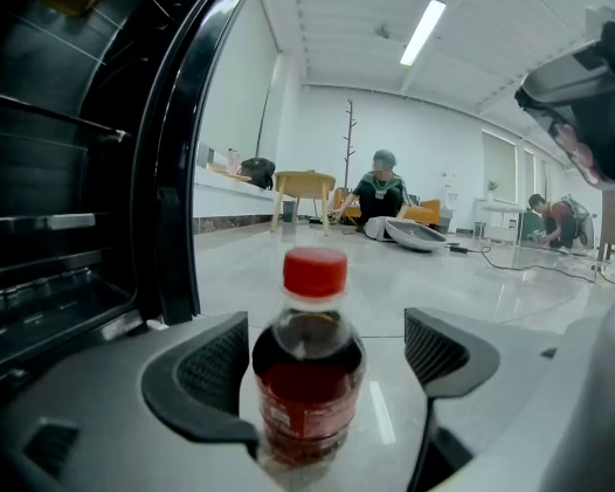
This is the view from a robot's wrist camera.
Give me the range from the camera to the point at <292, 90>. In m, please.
2.20 metres.
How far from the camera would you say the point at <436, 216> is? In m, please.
2.36 metres.
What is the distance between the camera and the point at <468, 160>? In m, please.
2.59 metres.
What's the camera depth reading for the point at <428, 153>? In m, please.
2.71 metres.
